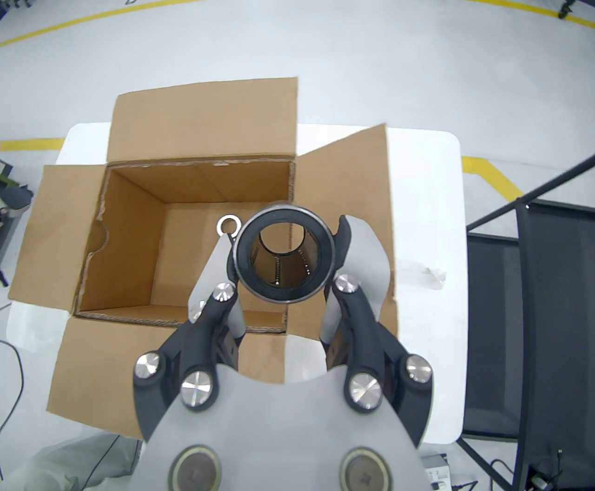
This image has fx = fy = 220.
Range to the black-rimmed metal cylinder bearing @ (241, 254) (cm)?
10.6
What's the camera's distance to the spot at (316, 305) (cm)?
25.3
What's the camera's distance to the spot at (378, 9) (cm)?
140.5
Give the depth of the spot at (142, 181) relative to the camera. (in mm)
385
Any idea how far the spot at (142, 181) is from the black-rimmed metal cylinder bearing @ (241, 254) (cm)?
38.2
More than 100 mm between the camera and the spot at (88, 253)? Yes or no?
yes
